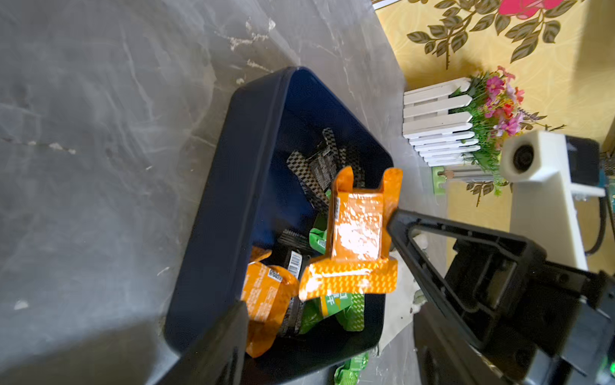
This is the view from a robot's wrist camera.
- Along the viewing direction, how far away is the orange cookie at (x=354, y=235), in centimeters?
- 16 cm
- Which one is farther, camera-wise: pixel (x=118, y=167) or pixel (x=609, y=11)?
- pixel (x=609, y=11)
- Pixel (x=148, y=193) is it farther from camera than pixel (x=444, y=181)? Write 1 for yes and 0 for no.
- 0
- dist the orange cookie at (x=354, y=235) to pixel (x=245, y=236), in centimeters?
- 7 cm
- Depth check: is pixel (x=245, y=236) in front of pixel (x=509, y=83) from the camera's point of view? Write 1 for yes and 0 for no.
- 1
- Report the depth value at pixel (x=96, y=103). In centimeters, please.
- 14 cm
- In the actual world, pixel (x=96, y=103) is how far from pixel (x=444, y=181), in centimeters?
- 69 cm
